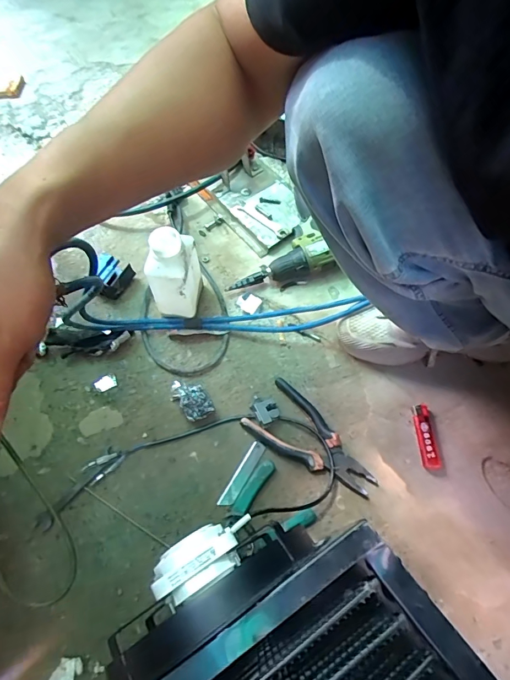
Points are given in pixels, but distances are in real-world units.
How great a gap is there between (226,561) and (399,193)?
34.0cm

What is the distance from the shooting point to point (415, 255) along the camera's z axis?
316 mm

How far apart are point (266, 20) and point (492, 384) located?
1.794ft

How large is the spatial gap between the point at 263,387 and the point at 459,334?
0.28 meters

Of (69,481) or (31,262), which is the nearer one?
(31,262)

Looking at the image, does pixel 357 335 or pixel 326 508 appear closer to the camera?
pixel 326 508

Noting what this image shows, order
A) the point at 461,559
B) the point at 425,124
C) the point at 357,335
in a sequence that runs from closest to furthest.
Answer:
the point at 425,124 → the point at 461,559 → the point at 357,335

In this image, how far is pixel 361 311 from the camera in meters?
0.61

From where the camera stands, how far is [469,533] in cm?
50.8

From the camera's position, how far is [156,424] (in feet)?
1.93

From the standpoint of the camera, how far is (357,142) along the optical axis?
0.813ft

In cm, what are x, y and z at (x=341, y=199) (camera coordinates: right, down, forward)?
(5.7, -9.3, 27.1)

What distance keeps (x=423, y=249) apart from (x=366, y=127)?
0.10 meters

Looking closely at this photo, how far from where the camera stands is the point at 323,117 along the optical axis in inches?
9.77

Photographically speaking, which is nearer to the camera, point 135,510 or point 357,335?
point 135,510

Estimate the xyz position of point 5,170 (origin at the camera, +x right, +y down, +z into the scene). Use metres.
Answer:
(-0.524, -0.356, 0.862)

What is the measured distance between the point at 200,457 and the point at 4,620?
28.4cm

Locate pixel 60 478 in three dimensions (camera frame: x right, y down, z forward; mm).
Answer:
(-258, 184, 546)

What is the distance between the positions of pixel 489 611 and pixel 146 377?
0.52m

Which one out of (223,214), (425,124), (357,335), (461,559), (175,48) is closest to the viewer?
(425,124)

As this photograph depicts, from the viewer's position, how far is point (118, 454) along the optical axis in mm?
560

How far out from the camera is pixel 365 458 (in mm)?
559

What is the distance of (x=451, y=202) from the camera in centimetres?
27.0
